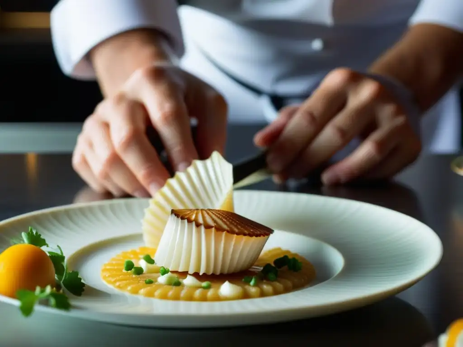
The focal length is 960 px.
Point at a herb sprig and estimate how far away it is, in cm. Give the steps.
Pixel: (60, 277)
Edges: (31, 227), (56, 308)
Size in the image = sqrt((56 - 31)**2 + (308 - 227)**2) = 85 px
Real size ~ 4.1 cm
Distance = focal length * real size / size in the image = 960 * 4.1 / 85 = 46.3 cm
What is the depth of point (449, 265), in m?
0.548
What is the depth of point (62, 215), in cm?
60.8
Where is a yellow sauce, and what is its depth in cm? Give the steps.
Pixel: (212, 293)
Edges: (102, 278), (314, 278)
Size in the image = 314 - 102 = 212 px
Real size ~ 10.9 cm
Distance = focal length * real size / size in the image = 960 * 10.9 / 212 = 49.4 cm
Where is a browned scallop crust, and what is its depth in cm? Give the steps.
Pixel: (223, 222)
Edges: (172, 210), (272, 232)
Size in the image = sqrt((272 - 172)**2 + (232 - 210)**2) = 102 px
Real size ~ 5.6 cm
Distance = focal length * real size / size in the image = 960 * 5.6 / 102 = 52.7 cm
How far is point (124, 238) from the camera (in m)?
0.597
